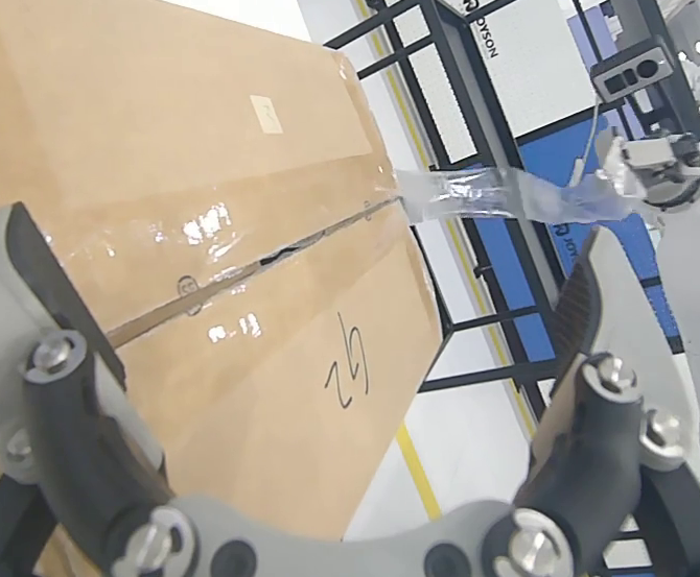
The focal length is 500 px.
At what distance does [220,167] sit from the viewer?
0.20 m

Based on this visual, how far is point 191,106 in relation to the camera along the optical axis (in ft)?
0.63

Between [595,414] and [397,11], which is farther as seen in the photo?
[397,11]

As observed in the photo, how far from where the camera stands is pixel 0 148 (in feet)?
0.41

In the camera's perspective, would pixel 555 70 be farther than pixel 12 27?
Yes

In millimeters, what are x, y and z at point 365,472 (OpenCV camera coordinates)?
(7, 87, 251)

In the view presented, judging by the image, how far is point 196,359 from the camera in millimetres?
173

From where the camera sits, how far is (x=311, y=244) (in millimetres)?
251

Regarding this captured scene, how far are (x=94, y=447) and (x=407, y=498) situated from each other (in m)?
2.04

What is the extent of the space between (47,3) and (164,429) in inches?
5.44

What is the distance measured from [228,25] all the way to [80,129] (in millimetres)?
119

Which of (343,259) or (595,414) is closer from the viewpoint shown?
(595,414)

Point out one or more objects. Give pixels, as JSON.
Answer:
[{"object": "tape", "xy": [496, 197]}]

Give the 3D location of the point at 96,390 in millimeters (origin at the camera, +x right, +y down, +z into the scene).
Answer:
(-38, 15, 77)

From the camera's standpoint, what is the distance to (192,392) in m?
0.17

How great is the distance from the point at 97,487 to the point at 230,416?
116 millimetres

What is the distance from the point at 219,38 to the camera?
221 mm

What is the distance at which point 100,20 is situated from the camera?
16.0cm
